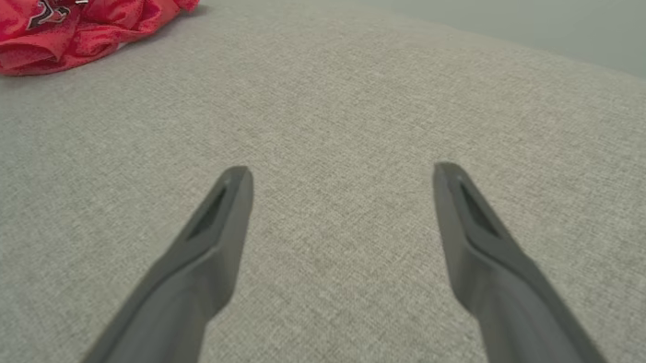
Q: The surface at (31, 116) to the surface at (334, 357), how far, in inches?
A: 10.7 in
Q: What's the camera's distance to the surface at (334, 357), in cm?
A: 15.8 cm
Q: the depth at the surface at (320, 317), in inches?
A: 6.7 in
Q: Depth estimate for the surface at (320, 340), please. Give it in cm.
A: 16.3 cm
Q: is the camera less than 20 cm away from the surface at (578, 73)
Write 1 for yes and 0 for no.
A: 0
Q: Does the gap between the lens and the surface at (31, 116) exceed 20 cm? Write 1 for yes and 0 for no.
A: 1
